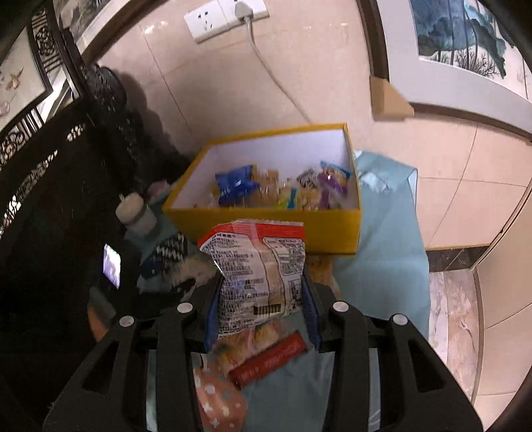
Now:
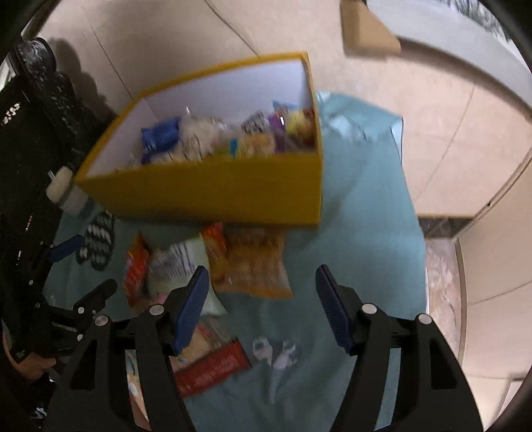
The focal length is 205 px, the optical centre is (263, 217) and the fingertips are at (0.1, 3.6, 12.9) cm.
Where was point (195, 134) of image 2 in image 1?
[262, 183]
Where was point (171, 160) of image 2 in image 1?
[243, 202]
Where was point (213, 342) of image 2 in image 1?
[282, 332]
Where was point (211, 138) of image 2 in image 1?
[275, 187]
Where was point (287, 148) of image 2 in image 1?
[332, 198]
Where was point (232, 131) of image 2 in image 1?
[290, 182]
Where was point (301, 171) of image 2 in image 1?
[346, 220]
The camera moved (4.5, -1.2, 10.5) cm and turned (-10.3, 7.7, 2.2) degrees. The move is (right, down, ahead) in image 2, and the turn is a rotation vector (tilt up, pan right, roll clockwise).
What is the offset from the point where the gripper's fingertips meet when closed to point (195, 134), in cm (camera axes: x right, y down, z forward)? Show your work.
Match in image 1: (262, 183)
Lens distortion: too large to triangulate
Depth by eye ~ 23.9 cm
Right of the camera ~ -8.9 cm
Down from the camera ~ -10.8 cm
Offset = (right, down, depth) - fingertips = (-8.9, -10.8, 23.9) - (0.1, 3.6, 12.9) = (-9.0, -14.4, 11.0) cm
Between the fingers? no
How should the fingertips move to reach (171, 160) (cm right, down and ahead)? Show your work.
Match in image 1: (243, 202)
Lens distortion: too large to triangulate
Depth by eye ~ 23.4 cm
Right of the camera ~ -11.7 cm
Down from the camera ~ -7.3 cm
Offset = (right, down, depth) - fingertips = (-11.7, -7.3, 23.4) - (0.1, 3.6, 12.9) = (-11.8, -10.9, 10.5) cm
Between the fingers? no
